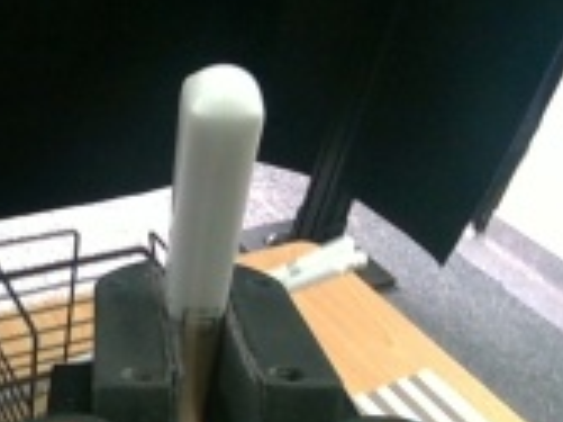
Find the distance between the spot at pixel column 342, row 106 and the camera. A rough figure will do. Approximately 5 feet.
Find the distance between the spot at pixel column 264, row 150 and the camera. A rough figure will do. Approximately 6 feet.
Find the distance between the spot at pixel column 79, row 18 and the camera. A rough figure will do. Approximately 4 feet.
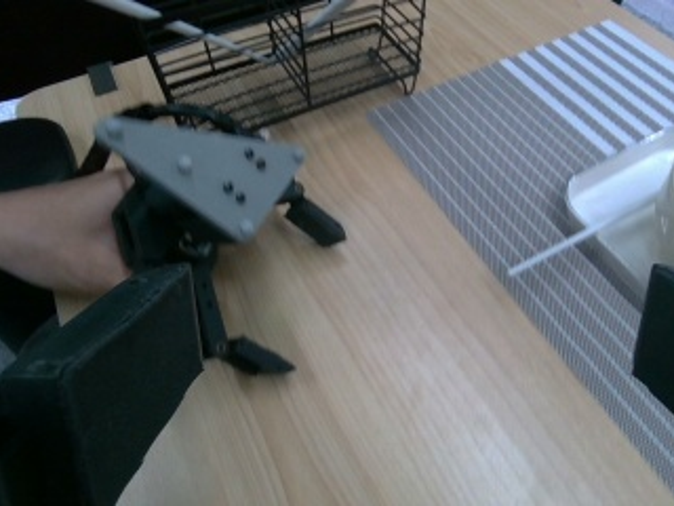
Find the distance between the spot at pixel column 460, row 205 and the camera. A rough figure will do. Approximately 1 foot.
